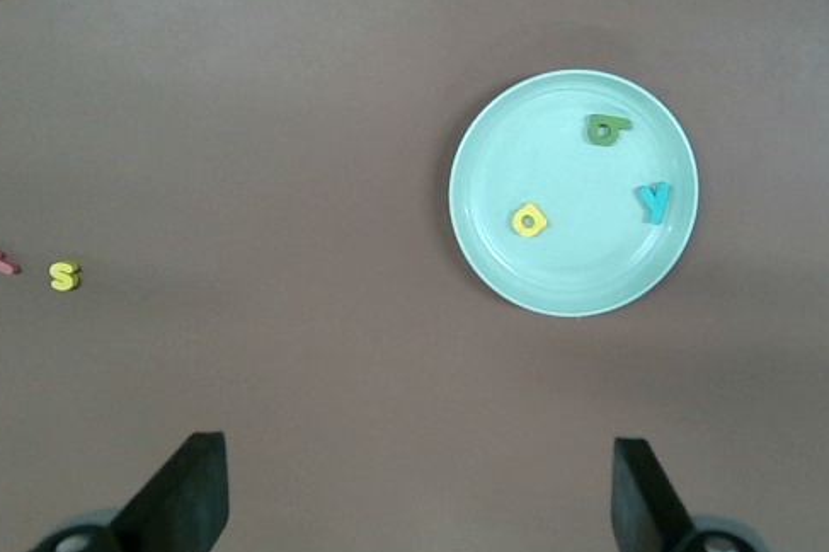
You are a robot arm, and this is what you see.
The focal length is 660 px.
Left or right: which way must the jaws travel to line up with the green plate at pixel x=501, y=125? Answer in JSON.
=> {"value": "right"}
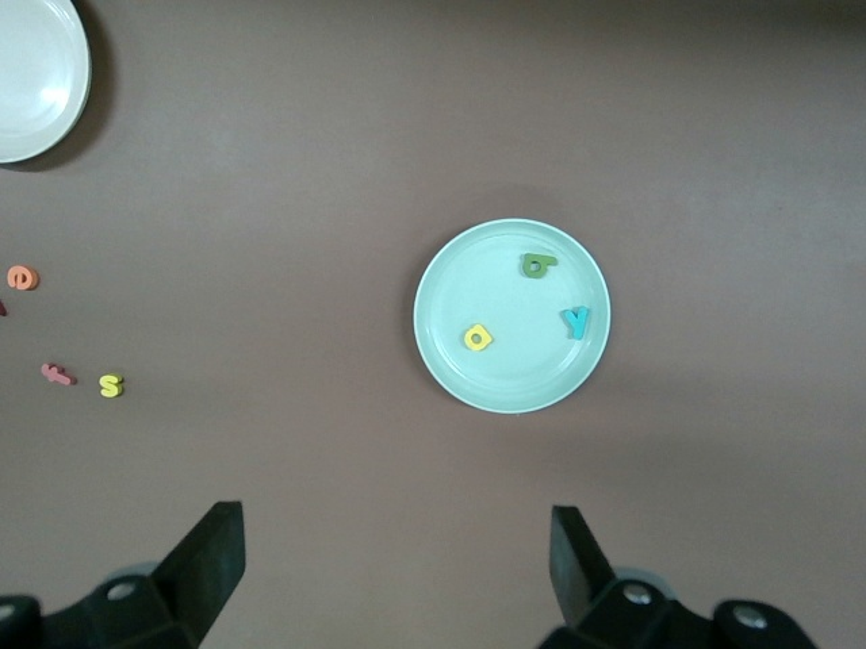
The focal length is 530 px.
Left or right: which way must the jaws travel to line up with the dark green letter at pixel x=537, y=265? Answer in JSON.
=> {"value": "right"}
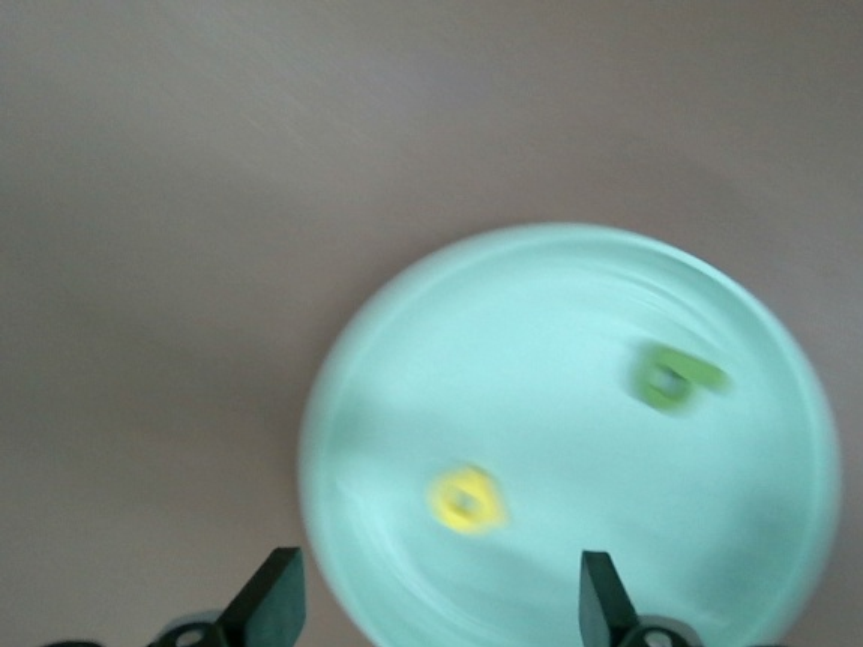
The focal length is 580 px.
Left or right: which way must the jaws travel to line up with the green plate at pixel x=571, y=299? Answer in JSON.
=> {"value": "right"}
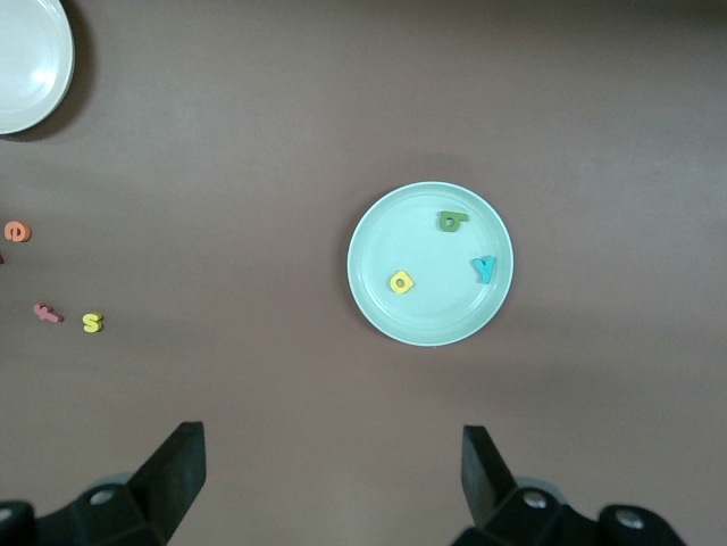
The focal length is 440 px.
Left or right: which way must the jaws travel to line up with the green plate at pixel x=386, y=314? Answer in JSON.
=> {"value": "right"}
